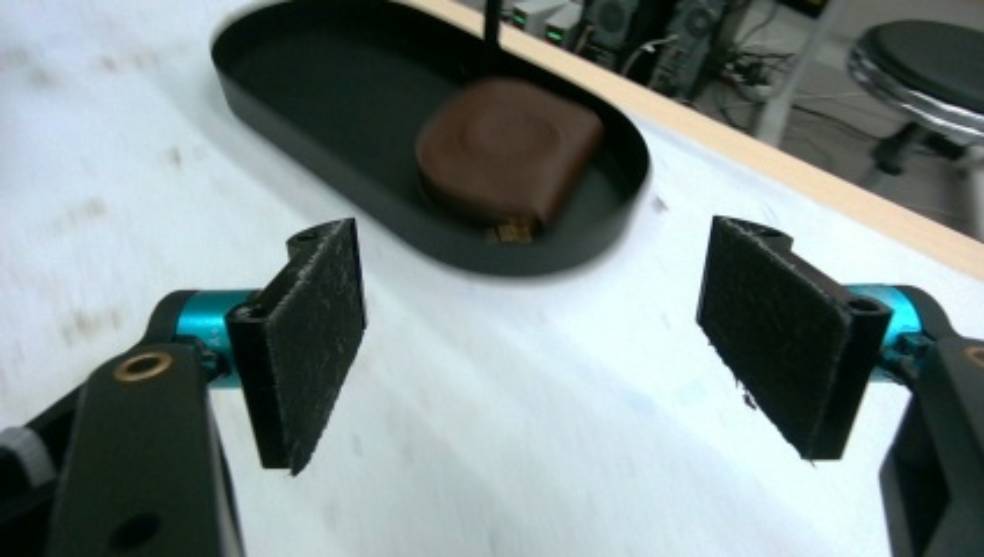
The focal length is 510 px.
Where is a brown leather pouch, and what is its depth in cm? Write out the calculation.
Pixel: (511, 140)
Endpoints: (436, 113), (569, 190)
Size in the image = √((569 - 436)² + (190 - 113)²) = 154 px
Physical size ≈ 8.7 cm
Distance from the camera = focal length · physical size / size in the image = 510 · 8.7 / 154 = 28.8 cm
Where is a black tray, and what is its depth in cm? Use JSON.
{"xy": [339, 70], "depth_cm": 35.8}
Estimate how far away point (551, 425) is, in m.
0.20
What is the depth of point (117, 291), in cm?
22.3
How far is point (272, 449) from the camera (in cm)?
7.6
